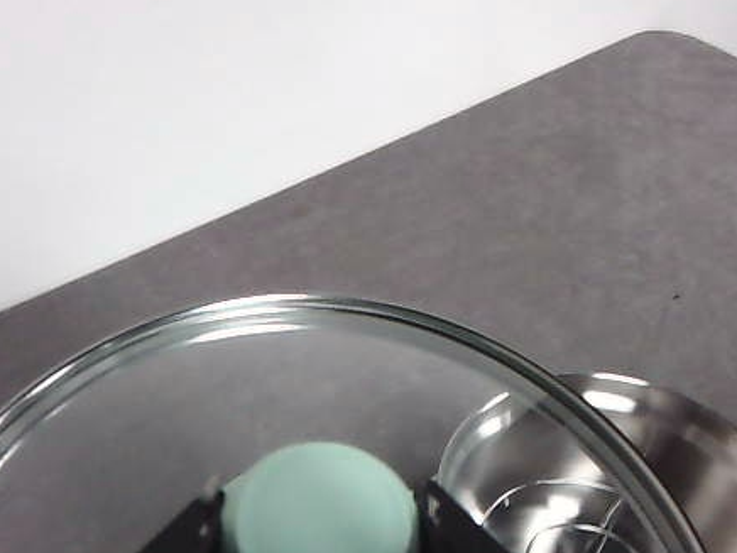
Between point 436,7 and point 670,416, which is at greater depth? point 436,7
Determine the distance from point 173,227 to point 436,7. (in cm) 29.4
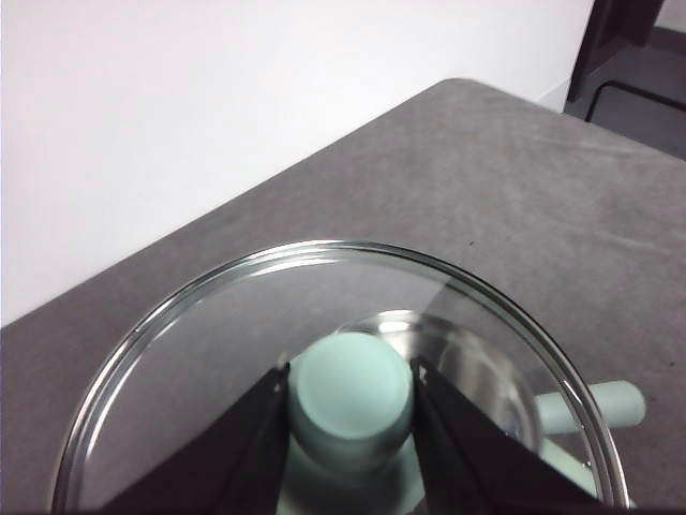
Between point 21,165 and point 457,464, which is at greater depth? point 21,165
Determine the distance from point 272,328 to point 507,186. (in cm) 59.6
